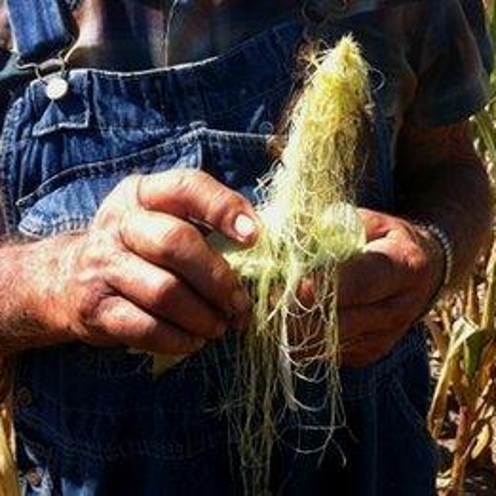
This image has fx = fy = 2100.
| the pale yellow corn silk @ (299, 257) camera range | 39.5 in |
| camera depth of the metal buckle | 42.9 in |
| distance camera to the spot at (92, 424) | 43.7 in |
